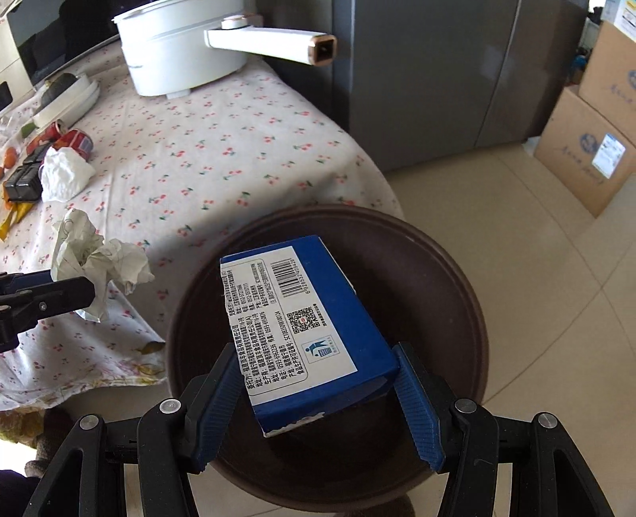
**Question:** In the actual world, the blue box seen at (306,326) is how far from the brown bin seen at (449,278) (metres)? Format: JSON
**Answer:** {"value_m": 0.19}

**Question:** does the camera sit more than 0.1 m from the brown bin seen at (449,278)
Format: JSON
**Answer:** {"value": true}

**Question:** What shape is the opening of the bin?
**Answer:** Round

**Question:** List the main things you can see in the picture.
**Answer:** Box, bin, grippers, crumpled paper, table with floral cloth, white pot, cardboard boxes

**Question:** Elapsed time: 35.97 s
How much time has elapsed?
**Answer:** The elapsed time is 35.97 s.

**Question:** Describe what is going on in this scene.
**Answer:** A black gripper with blue pads is holding a blue and white box over a dark brown round bin. Beside it is a table with a floral cloth, holding a white pot and various small items, while another gripper at the left holds a crumpled piece of paper. Cardboard boxes are stacked on the tiled floor in the background.

